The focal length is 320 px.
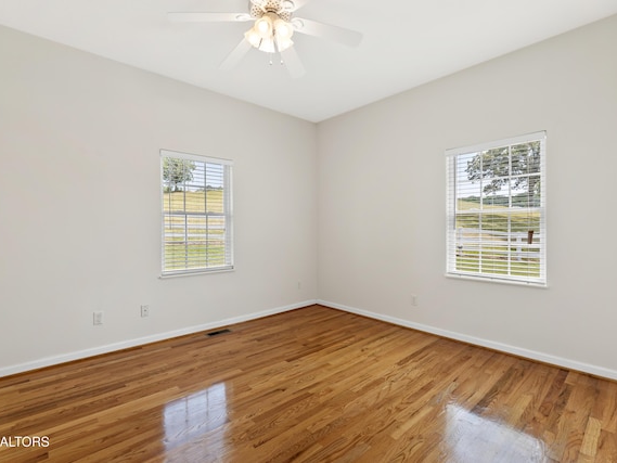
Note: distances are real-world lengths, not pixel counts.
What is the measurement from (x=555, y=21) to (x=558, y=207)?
1.57 metres

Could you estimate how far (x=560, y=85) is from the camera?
294 cm

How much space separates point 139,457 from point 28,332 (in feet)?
6.15

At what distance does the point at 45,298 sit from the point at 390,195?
12.8 ft

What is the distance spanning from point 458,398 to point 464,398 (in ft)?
0.16

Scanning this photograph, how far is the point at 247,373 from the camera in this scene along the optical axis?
2.77m

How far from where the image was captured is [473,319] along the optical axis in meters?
3.53

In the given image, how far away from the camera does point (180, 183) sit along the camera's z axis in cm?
373

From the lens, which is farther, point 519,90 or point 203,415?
point 519,90

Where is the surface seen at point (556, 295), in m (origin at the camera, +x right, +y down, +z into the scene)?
(2.25, 0.58, 2.98)

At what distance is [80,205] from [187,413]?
220 cm

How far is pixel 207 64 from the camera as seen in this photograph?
332cm

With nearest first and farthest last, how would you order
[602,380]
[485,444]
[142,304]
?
[485,444]
[602,380]
[142,304]

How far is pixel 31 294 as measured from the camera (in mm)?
2766

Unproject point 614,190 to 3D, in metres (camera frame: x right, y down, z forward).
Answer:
(2.49, -0.34, 2.70)

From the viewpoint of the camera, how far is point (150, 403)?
2.28 m

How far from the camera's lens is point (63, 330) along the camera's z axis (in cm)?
292

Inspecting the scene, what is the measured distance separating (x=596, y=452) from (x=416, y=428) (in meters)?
0.96

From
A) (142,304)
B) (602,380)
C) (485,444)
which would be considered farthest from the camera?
(142,304)

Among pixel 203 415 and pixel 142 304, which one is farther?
pixel 142 304

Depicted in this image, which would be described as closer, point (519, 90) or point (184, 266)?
point (519, 90)

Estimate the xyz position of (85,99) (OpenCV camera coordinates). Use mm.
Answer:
(-2169, -1283, 3034)

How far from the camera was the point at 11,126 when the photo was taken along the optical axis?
8.76 feet
